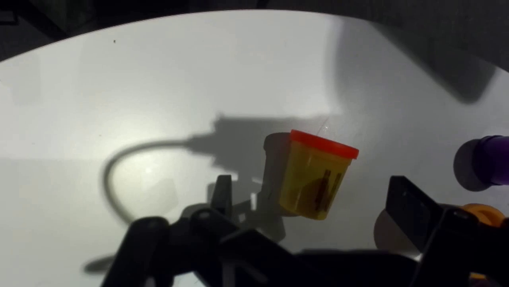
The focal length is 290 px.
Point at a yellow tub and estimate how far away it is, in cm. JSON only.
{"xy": [320, 158], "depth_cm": 20.1}
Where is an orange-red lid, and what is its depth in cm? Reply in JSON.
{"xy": [315, 142], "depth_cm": 20.3}
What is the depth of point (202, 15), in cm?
22.8
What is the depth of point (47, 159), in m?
0.211
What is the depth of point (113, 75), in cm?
21.8
